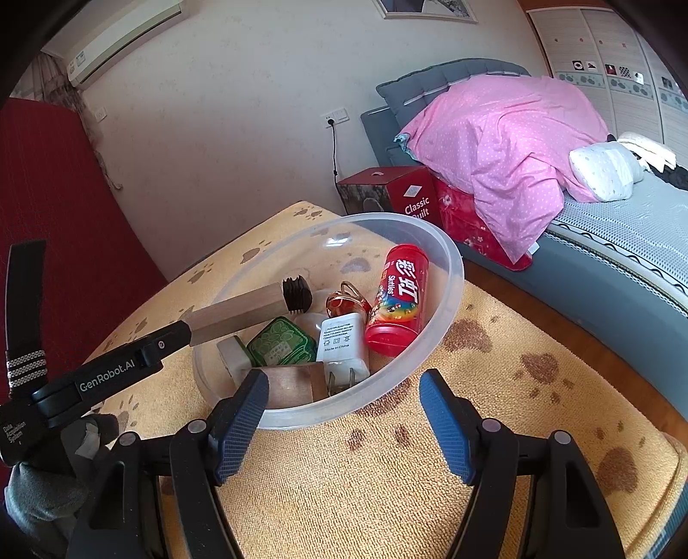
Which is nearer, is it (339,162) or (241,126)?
(241,126)

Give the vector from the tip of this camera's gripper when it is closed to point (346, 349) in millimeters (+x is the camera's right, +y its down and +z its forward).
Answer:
(-1, -10, 23)

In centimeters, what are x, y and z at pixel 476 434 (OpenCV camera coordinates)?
(4.1, 4.1, 6.8)

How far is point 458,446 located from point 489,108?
3.934ft

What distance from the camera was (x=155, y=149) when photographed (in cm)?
103.8

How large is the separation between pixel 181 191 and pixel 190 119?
44.4 cm

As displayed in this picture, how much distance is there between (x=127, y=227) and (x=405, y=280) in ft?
5.497

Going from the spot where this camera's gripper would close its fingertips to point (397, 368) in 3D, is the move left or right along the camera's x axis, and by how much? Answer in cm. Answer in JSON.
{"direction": "right", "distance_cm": 2.3}

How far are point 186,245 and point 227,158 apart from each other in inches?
22.59

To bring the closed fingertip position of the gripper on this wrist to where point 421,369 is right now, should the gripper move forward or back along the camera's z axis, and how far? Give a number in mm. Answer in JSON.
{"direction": "forward", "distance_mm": 23}

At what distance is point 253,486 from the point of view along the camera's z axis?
12.5 centimetres

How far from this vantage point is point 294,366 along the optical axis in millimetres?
141

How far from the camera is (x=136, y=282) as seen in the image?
101.3 cm

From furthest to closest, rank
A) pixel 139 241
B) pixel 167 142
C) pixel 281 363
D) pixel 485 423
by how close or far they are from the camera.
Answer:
pixel 139 241
pixel 167 142
pixel 281 363
pixel 485 423

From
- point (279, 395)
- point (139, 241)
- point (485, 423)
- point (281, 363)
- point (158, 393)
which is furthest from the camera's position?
point (139, 241)

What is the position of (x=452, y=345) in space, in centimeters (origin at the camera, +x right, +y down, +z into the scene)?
(6.7, 2.6, 15.7)

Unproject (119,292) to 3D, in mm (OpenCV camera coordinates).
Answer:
(-977, -49, 836)

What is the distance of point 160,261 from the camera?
134.1cm

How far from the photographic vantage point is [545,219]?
70.9 centimetres

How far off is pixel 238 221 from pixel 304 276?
137.8 cm

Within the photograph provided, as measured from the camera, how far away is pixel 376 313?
159 mm

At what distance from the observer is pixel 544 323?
84.6cm

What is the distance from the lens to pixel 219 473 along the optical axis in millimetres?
58

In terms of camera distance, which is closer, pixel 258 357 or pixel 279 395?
pixel 279 395

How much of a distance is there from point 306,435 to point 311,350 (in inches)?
2.15

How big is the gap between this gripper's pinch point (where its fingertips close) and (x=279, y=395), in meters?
0.041

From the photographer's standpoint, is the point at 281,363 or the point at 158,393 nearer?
the point at 281,363
